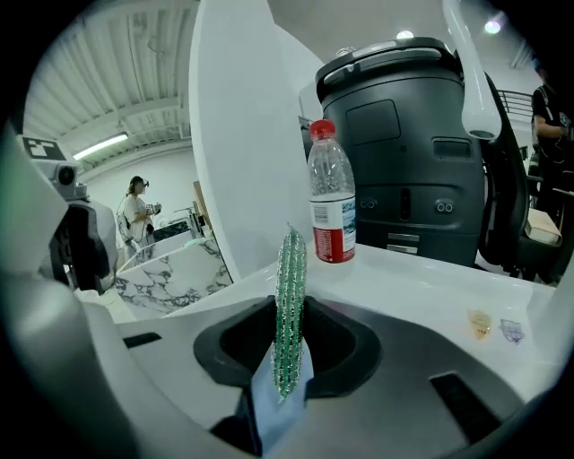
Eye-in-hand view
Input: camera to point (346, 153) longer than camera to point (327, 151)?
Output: Yes.
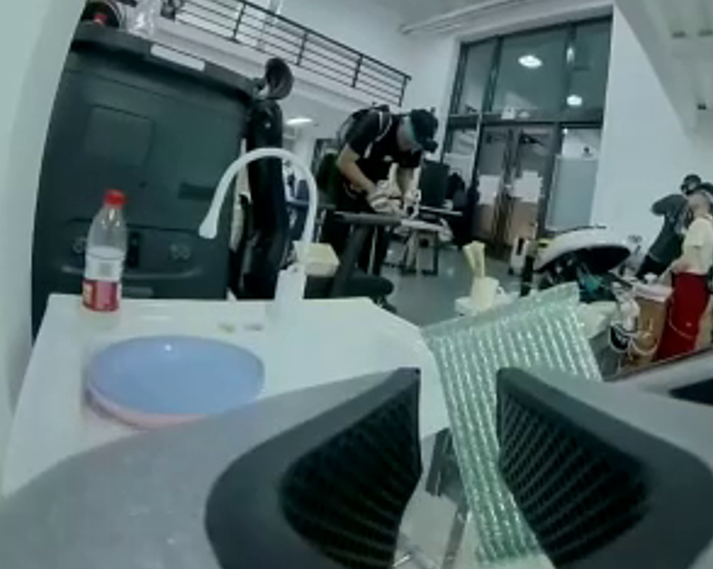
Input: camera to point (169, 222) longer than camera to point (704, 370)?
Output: Yes.
